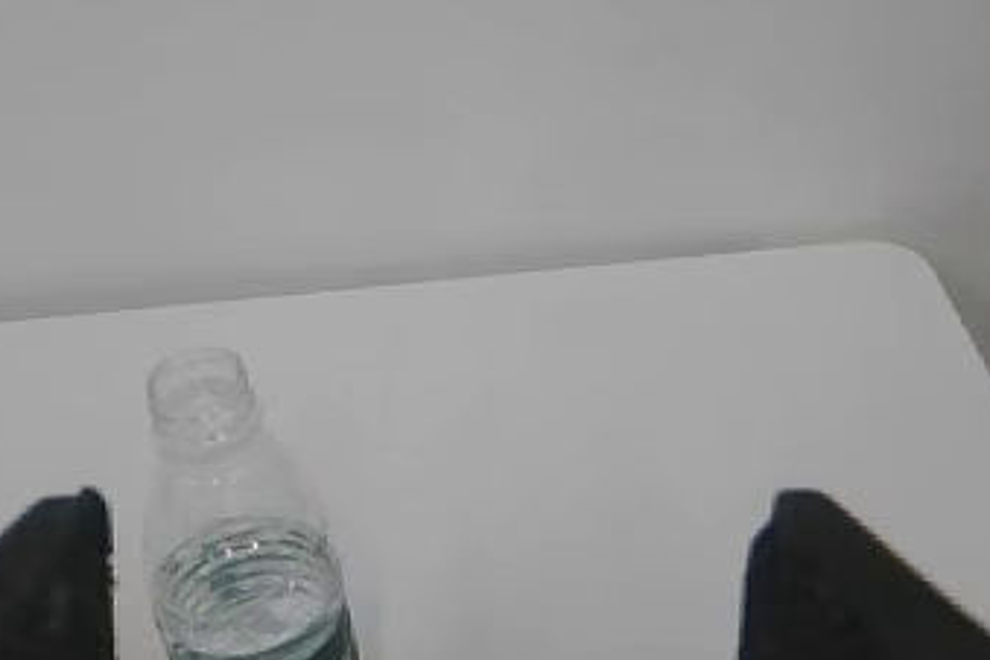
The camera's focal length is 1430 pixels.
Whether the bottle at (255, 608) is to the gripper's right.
no
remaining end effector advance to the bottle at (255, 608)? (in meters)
0.248 metres
